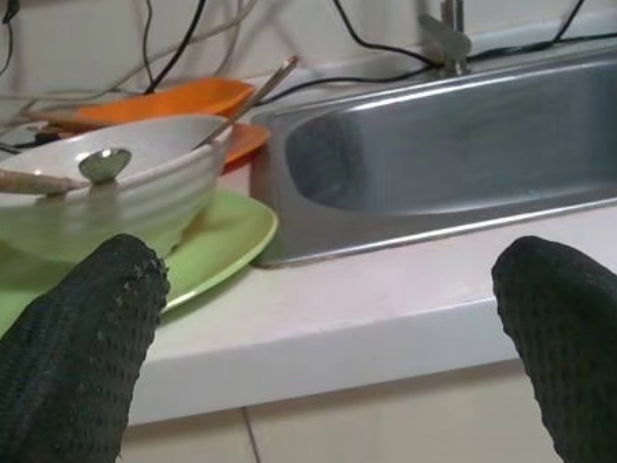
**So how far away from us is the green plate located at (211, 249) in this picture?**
approximately 12.8 inches

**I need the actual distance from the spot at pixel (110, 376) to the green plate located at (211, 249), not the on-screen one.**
approximately 9.8 inches

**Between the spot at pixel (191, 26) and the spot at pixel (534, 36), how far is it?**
approximately 17.9 inches

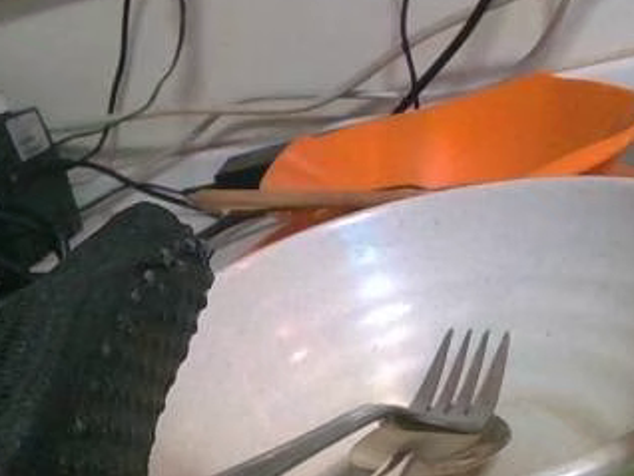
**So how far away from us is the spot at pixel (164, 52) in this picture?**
approximately 25.4 inches

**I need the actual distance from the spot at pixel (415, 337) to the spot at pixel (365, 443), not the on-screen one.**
approximately 2.5 inches

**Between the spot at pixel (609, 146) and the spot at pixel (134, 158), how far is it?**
approximately 18.2 inches

